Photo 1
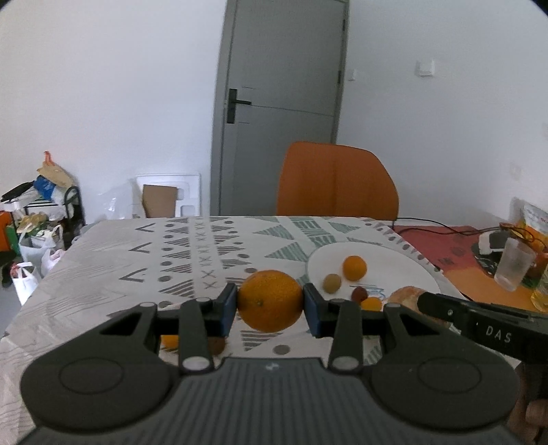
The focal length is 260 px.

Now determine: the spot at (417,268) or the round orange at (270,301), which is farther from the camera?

the spot at (417,268)

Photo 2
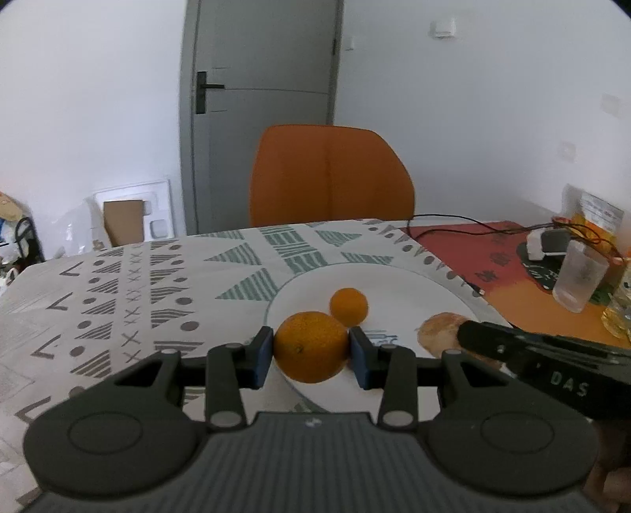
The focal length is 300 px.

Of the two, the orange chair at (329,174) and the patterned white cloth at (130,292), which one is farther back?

the orange chair

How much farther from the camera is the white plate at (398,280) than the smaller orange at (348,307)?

4.4 cm

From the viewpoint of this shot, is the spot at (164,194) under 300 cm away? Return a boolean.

true

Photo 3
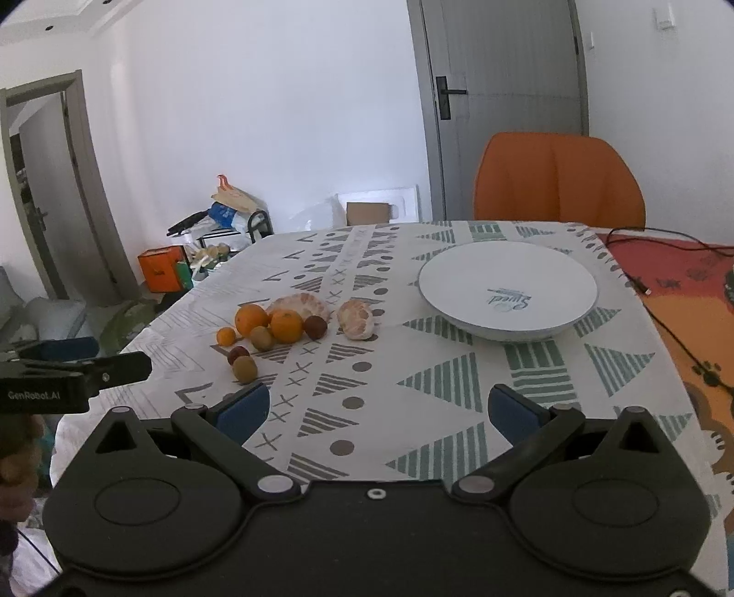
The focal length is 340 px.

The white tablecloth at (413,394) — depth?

28.8 cm

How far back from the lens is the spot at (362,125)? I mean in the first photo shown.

145.7 cm

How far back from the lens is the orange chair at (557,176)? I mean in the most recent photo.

77.6 cm

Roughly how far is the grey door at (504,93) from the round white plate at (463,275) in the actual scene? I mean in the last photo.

152.0 cm

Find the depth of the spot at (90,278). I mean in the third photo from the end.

30.7 cm

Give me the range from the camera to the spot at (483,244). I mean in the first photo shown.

51.3 cm

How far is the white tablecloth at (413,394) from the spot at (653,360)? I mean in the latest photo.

24.4 cm

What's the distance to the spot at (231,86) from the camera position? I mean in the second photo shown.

130.9 cm

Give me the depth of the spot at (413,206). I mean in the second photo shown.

79.4 cm

